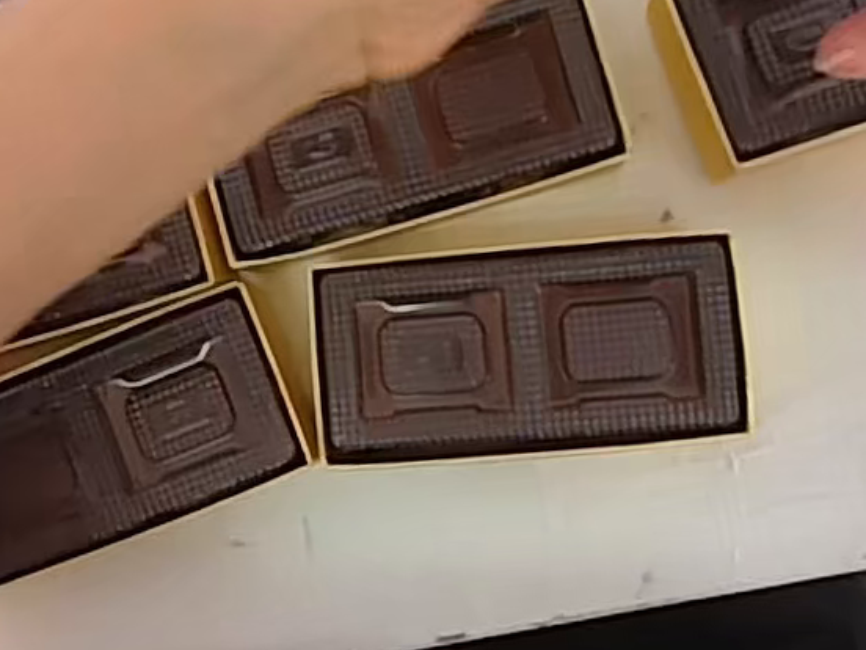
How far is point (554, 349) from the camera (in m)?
0.269
